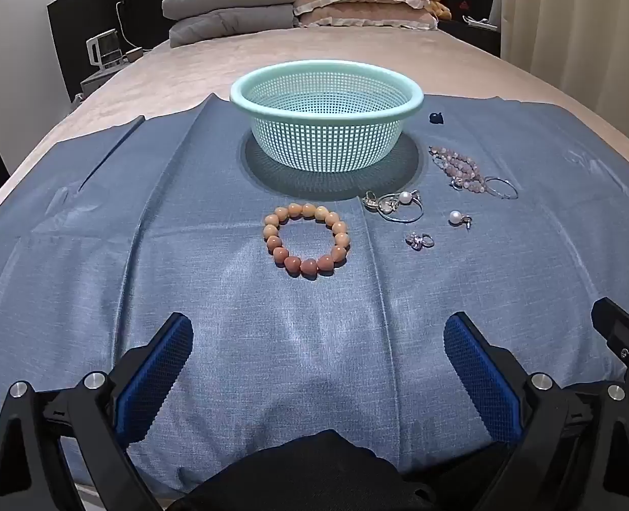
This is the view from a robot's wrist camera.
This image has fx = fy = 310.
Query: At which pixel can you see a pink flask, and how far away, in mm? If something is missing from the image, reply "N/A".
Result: N/A
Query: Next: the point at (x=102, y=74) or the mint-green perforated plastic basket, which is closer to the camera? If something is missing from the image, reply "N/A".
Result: mint-green perforated plastic basket
